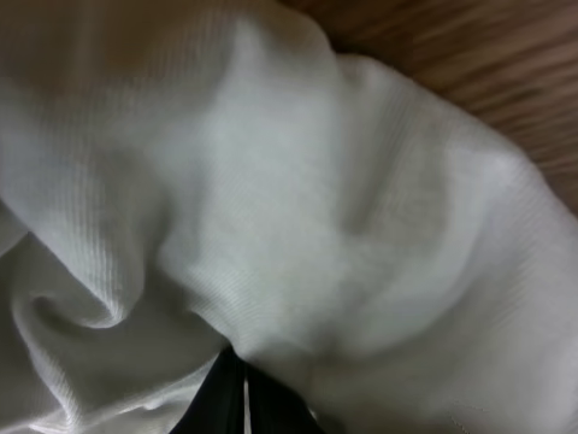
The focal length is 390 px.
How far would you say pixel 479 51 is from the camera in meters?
0.056

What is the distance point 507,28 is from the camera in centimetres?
5.3

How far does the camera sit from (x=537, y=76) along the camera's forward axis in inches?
2.17

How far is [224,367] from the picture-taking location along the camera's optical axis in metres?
0.076

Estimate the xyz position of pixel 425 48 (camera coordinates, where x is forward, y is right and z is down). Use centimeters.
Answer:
(5.8, 2.0, -2.4)

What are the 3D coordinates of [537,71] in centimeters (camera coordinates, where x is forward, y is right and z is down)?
(5.5, 3.3, -1.9)

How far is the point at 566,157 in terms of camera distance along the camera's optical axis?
0.202 ft

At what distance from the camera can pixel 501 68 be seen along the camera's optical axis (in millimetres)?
57

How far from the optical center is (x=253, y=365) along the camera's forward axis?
0.079 metres

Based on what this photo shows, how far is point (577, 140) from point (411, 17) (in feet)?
0.097

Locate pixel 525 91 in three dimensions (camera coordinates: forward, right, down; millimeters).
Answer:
(57, 33, -18)

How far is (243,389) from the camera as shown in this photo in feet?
0.240

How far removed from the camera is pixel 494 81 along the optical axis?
58mm
